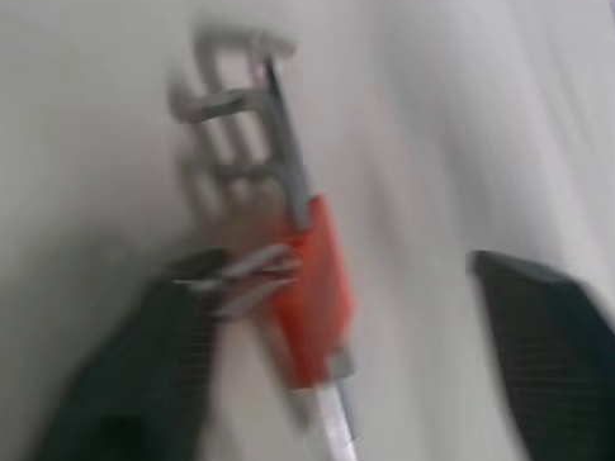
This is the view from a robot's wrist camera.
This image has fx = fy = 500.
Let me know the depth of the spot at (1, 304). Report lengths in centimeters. Around 7.5 cm.
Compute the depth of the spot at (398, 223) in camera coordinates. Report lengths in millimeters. Roughly 162 mm from the viewpoint.
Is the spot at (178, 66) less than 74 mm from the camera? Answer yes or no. No.
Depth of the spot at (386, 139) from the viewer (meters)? The depth is 0.167 m.
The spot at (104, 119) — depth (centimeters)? Approximately 9.2 cm.
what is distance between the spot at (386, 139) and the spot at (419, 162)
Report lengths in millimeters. Approximately 21 mm.
